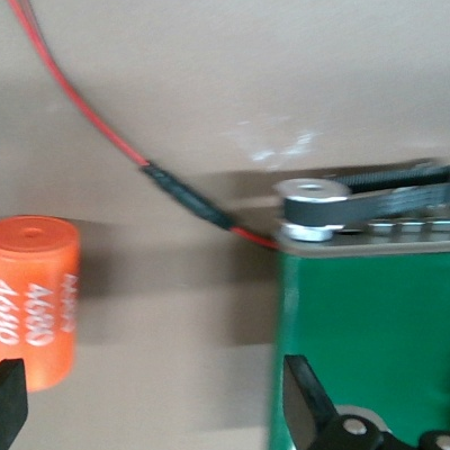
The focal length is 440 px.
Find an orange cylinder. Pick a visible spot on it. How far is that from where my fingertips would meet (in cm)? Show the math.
Where the fingertips would meet: pixel (157, 366), depth ≈ 16.4 cm
Orange cylinder: pixel (29, 252), depth ≈ 20.3 cm
Forward = object depth - fingertip depth = 20.3 - 16.4 = 3.9 cm
Right of the fingertips ≈ -6.2 cm
Down from the fingertips ≈ -3.9 cm
Distance = √(forward² + right² + down²) = √(3.9² + (-6.2)² + (-3.9)²) = 8.3 cm
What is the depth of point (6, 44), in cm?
20.7
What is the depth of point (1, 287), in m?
0.206
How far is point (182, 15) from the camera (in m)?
0.211
